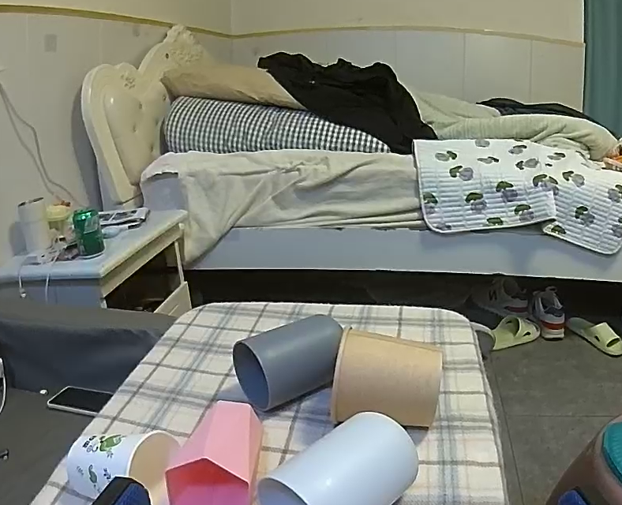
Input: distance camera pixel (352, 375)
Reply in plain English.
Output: Roughly 15.3 inches.
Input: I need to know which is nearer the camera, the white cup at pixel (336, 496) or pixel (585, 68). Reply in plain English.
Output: That's the white cup at pixel (336, 496).
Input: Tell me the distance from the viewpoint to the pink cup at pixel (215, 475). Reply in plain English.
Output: 12.2 inches or so.
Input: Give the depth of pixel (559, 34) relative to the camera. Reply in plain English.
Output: Roughly 94.7 inches from the viewpoint.
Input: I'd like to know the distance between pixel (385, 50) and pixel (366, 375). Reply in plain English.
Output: Best guess: 102.9 inches.
